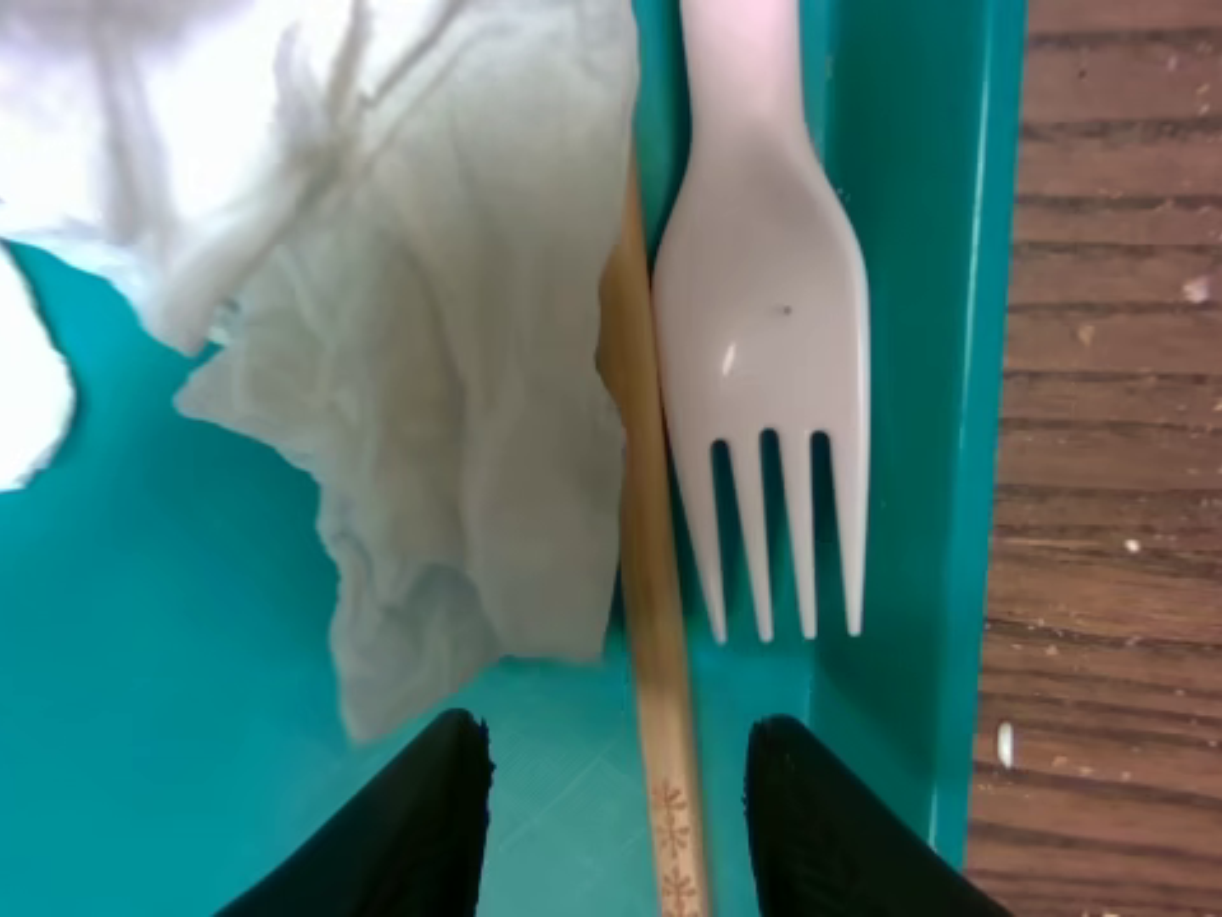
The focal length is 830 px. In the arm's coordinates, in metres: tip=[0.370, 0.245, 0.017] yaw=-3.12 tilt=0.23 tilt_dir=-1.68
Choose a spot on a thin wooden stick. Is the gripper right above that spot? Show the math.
Thin wooden stick: at (653, 612)
Spot straight below the gripper: (609, 685)
Offset right in the image ≈ 0.005 m
Offset up in the image ≈ 0.014 m
Image right, in the arm's axes = (cos(yaw), sin(yaw)) = (cos(-3.12), sin(-3.12)) = (-1.000, -0.022)
Image up, in the arm's axes = (-sin(yaw), cos(yaw)) = (0.022, -1.000)
Move = offset right × image right + offset up × image up = 0.005 × (-1.000, -0.022) + 0.014 × (0.022, -1.000) = (-0.005, -0.014) m
Goal = tip + move = (0.370, 0.245) + (-0.005, -0.014) = (0.365, 0.231) m
Length of the move = √((-0.005)² + (-0.014)²) = 0.015 m
Lined up (within 0.02 m)? 0.015 < 0.02, so yes
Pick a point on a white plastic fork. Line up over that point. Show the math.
White plastic fork: at (762, 383)
Spot straight below the gripper: (609, 685)
Offset right in the image ≈ 0.017 m
Offset up in the image ≈ 0.043 m
Image right, in the arm's axes = (cos(yaw), sin(yaw)) = (cos(-3.12), sin(-3.12)) = (-1.000, -0.022)
Image up, in the arm's axes = (-sin(yaw), cos(yaw)) = (0.022, -1.000)
Move = offset right × image right + offset up × image up = 0.017 × (-1.000, -0.022) + 0.043 × (0.022, -1.000) = (-0.016, -0.043) m
Goal = tip + move = (0.370, 0.245) + (-0.016, -0.043) = (0.354, 0.202) m
Length of the move = √((-0.016)² + (-0.043)²) = 0.046 m
Lined up to begin with (within 0.02 m)? 0.046 ≥ 0.02, so no
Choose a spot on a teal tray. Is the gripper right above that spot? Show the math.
Teal tray: at (115, 714)
Spot straight below the gripper: (609, 685)
Offset right in the image ≈ -0.068 m
Offset up in the image ≈ -0.005 m
Image right, in the arm's axes = (cos(yaw), sin(yaw)) = (cos(-3.12), sin(-3.12)) = (-1.000, -0.022)
Image up, in the arm's axes = (-sin(yaw), cos(yaw)) = (0.022, -1.000)
Move = offset right × image right + offset up × image up = -0.068 × (-1.000, -0.022) + (-0.005) × (0.022, -1.000) = (0.068, 0.006) m
Goal = tip + move = (0.370, 0.245) + (0.068, 0.006) = (0.438, 0.251) m
Length of the move = √(0.068² + 0.006²) = 0.068 m
Lined up (within 0.02 m)? 0.068 ≥ 0.02, so no
